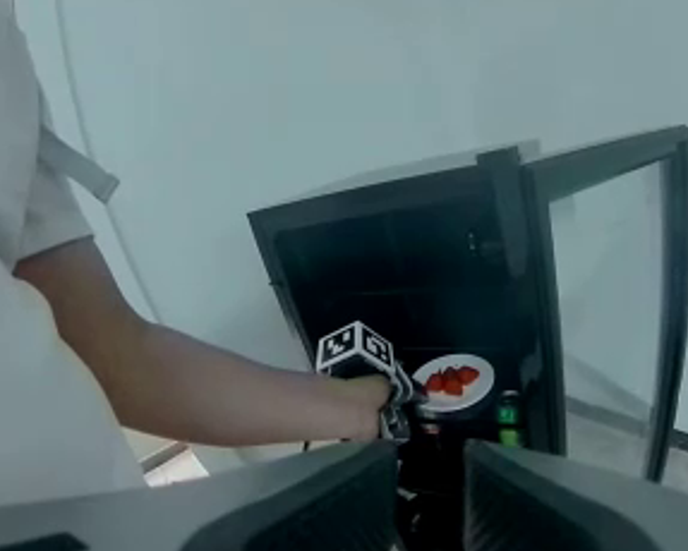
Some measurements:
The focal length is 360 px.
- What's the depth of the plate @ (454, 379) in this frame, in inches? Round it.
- That's 23 in.
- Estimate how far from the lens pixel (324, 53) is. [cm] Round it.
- It's roughly 94 cm from the lens.
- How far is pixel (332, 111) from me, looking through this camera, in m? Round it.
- The depth is 0.99 m.
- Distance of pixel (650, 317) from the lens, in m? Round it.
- 0.50 m.
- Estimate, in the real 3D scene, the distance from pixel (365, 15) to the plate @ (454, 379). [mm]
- Just about 1047 mm.
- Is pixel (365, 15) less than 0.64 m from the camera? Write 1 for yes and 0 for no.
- 0
